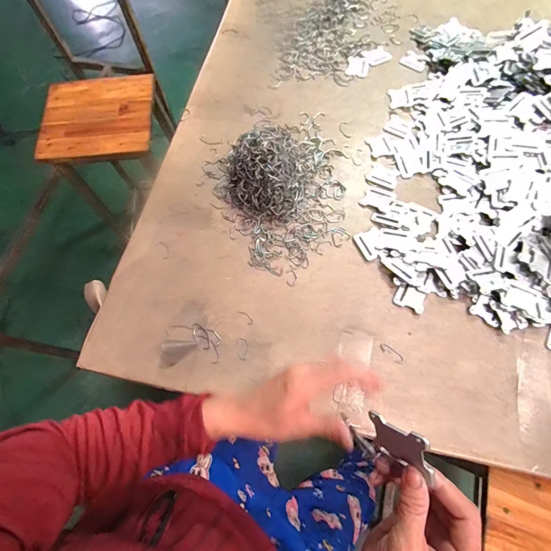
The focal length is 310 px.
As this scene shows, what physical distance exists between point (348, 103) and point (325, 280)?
0.39 metres

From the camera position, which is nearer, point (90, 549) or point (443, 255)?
point (90, 549)

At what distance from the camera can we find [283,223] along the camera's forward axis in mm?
529

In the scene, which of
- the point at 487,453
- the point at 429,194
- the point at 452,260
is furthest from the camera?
the point at 429,194

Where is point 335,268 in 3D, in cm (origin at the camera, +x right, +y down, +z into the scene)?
(9.8, -1.2, 50.5)

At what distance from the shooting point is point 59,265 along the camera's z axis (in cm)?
136.2

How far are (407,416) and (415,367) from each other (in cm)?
6.8

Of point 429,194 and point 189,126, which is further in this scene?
point 189,126

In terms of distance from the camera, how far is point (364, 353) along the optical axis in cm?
45.3

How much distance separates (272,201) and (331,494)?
0.61 metres

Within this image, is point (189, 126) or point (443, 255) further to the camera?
point (189, 126)

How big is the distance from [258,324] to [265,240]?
0.466 ft

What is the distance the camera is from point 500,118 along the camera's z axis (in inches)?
21.72

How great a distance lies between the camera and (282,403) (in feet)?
0.96

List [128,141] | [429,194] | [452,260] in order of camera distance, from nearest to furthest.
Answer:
[452,260], [429,194], [128,141]

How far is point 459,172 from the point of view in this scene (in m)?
0.55

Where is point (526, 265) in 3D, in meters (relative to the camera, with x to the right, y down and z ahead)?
(0.382, -0.016, 0.474)

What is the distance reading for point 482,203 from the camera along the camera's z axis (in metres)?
0.53

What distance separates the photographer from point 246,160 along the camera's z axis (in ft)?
1.67

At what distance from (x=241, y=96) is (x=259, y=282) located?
405 millimetres

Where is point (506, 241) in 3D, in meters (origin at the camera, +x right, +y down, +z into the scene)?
(0.367, -0.055, 0.494)

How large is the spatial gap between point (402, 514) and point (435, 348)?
0.927ft

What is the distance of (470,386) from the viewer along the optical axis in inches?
17.10
